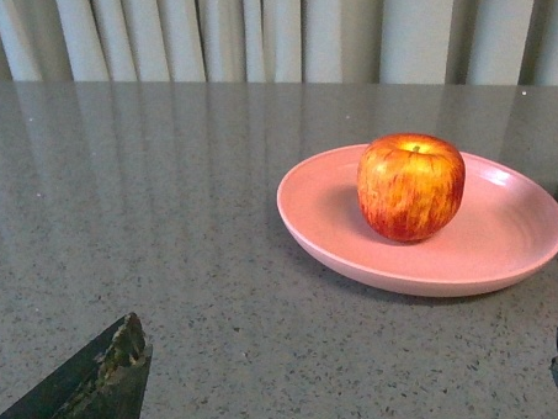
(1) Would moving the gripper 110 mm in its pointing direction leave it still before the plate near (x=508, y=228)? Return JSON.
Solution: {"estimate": true}
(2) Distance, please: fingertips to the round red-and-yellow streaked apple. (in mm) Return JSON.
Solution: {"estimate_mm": 206}
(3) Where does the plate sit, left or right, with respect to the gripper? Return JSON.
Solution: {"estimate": "right"}
